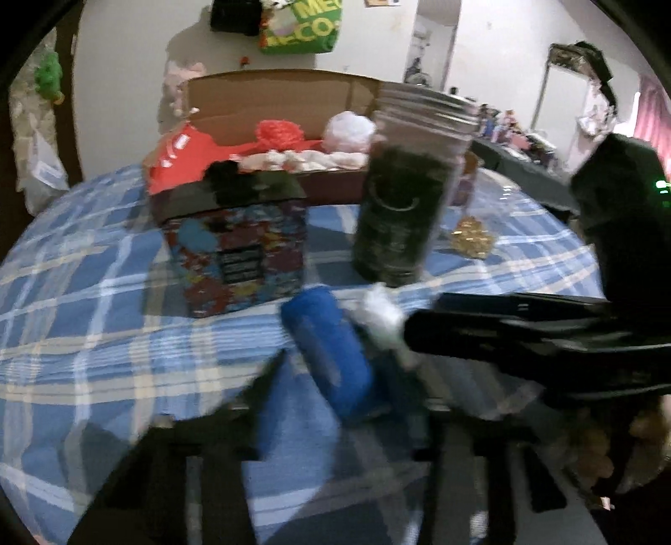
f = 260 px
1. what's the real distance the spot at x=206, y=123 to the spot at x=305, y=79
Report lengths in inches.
7.2 in
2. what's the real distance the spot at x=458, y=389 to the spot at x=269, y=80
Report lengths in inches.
18.7 in
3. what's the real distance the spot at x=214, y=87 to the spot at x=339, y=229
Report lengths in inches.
13.6 in
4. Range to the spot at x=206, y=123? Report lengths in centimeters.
32.1 cm
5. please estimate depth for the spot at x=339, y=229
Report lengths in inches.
8.2 in
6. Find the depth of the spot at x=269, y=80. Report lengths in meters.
0.307 m
